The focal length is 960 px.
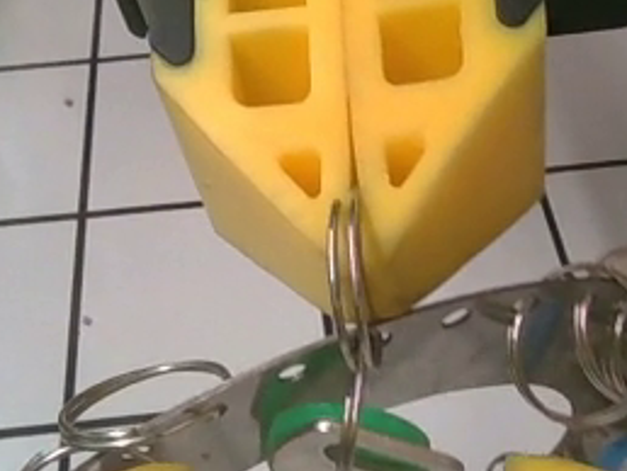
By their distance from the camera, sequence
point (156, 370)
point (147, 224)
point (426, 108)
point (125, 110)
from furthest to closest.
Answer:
point (125, 110) > point (147, 224) > point (156, 370) > point (426, 108)

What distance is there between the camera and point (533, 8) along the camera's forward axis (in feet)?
0.377

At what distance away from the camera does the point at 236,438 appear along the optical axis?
131 mm

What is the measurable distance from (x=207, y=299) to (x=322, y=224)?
0.282 meters

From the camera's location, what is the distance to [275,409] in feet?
0.420

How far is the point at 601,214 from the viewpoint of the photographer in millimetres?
410

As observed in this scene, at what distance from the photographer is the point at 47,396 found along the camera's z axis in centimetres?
36.6

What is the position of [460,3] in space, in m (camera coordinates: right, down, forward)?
(0.018, -0.029, 0.117)

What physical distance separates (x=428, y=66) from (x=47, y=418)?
278 mm

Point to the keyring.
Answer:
[458, 333]

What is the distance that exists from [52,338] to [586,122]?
25.5 centimetres

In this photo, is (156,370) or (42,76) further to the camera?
(42,76)

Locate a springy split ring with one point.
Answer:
(336, 309)

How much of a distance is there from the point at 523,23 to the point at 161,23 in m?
0.046

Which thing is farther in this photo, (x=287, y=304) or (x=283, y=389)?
(x=287, y=304)

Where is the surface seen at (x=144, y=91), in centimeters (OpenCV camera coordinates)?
(-8.2, -7.0, 46.3)

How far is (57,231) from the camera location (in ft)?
1.355

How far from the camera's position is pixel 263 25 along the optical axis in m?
0.120

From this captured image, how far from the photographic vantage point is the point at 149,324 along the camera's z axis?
384mm
